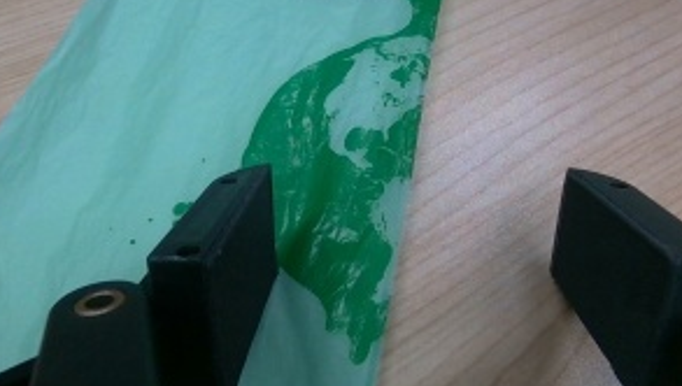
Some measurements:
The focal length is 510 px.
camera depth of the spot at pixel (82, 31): 14.5cm
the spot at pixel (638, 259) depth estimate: 6.9cm
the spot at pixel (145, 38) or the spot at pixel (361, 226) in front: the spot at pixel (361, 226)
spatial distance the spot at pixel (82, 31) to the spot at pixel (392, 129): 9.3cm
